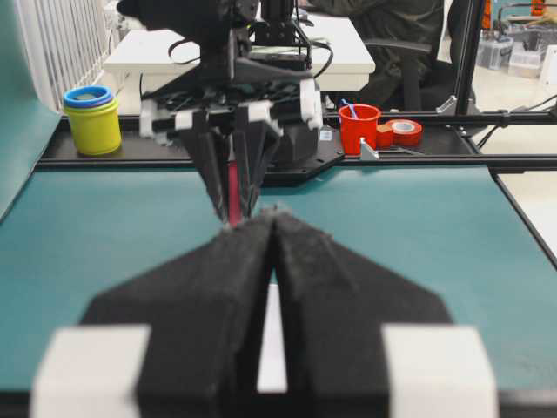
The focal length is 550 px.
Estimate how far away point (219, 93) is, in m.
0.38
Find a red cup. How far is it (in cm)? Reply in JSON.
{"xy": [354, 130], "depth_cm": 80.4}
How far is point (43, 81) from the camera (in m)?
0.84
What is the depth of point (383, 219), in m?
0.66
